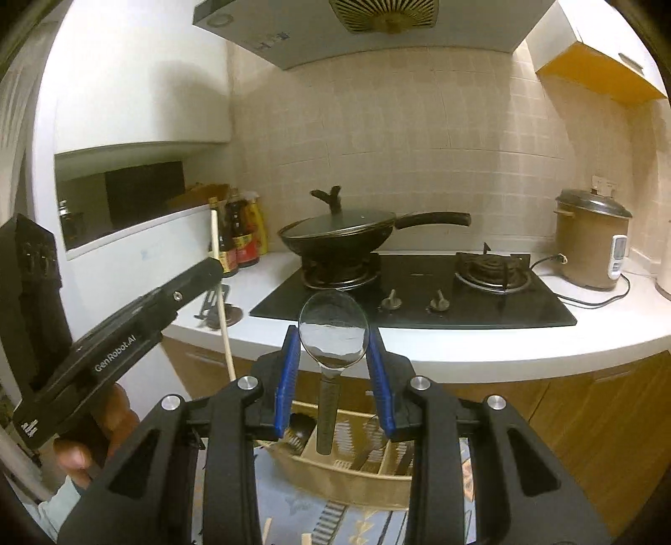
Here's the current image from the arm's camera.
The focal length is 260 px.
### What distance is the metal spoon seen at 334,331 from the camera at in inches?
4.8 inches.

### whether the beige utensil tray seen at 336,478 is farther from the viewer than pixel 520,240
no

### In three-dimensional space, how far apart are the beige utensil tray seen at 336,478 and pixel 311,205 in inches?
34.9 inches

### how far between the metal spoon seen at 334,331 and pixel 320,142
Report lengths in inches.
They're about 34.9 inches apart.

### How far does pixel 520,240 sit from pixel 527,211 in inches?
Close to 4.4 inches.

